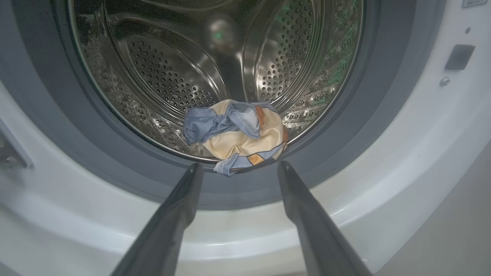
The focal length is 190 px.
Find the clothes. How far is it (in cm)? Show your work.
Location: (237, 132)
Edges: (190, 146), (282, 124)
Span in the image = √((282 - 190)² + (146 - 124)²) = 95 px
Physical span ≈ 13.4 cm
Depth = focal length · physical span / span in the image = 190 · 13.4 / 95 = 26.8 cm
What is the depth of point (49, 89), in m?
0.131
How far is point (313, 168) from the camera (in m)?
0.210
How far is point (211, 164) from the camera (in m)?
0.261
